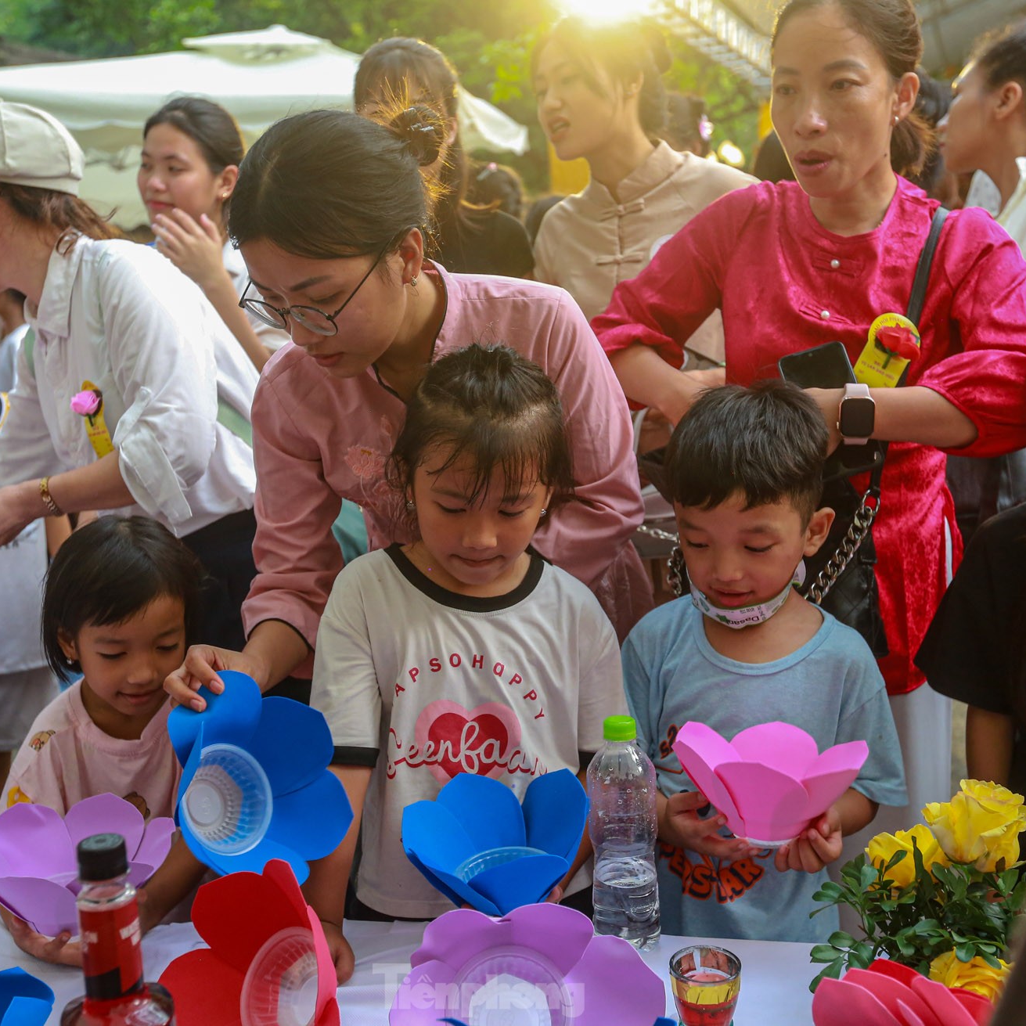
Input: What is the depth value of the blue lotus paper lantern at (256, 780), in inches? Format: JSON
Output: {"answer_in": 55.7}
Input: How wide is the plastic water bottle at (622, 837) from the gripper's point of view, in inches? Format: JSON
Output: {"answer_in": 2.3}
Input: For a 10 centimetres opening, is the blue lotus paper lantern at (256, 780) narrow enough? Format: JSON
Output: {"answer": false}
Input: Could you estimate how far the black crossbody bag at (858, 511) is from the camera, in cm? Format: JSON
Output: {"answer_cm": 165.0}
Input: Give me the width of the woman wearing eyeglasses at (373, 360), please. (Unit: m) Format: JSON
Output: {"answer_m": 0.357}
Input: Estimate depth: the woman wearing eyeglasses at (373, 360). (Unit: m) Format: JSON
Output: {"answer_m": 1.595}
